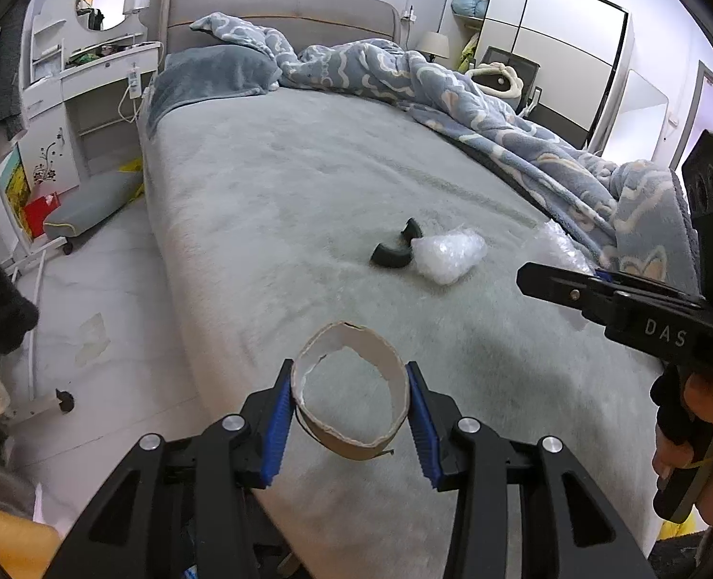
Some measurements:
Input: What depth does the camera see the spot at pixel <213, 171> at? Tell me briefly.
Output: The distance from the camera to the spot at pixel <213, 171> is 32 cm.
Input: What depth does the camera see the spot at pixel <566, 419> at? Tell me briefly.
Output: The distance from the camera to the spot at pixel <566, 419> is 15 cm.
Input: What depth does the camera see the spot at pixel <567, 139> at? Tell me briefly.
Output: The distance from the camera to the spot at pixel <567, 139> is 143 cm.
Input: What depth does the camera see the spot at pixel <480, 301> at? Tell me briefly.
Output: The distance from the camera to the spot at pixel <480, 301> is 22 cm.
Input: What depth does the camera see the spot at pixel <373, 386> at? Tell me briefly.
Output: The distance from the camera to the spot at pixel <373, 386> is 16 cm.
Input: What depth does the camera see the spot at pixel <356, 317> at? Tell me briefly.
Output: The distance from the camera to the spot at pixel <356, 317> is 19 cm.
